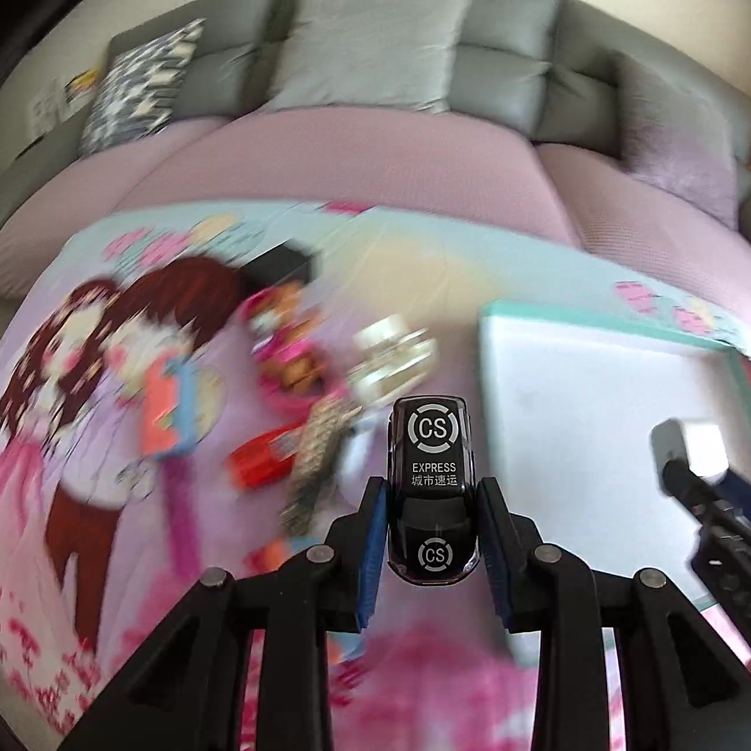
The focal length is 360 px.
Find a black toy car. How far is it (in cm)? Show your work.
Pixel: (432, 480)
Edges: (390, 492), (475, 488)
Apparent size = √((475 − 390)² + (492 − 488)²) = 85 px
Real size ≈ 2.7 cm
Distance = focal length × real size / apparent size = 360 × 2.7 / 85 = 11.4 cm
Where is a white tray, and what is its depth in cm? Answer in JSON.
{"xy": [604, 370], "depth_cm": 26.5}
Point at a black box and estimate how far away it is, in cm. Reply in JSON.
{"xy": [281, 263], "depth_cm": 24.6}
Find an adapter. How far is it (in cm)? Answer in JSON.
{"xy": [691, 445], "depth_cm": 14.3}
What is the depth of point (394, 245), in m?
0.309
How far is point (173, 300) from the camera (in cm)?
24.1
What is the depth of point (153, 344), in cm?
22.0
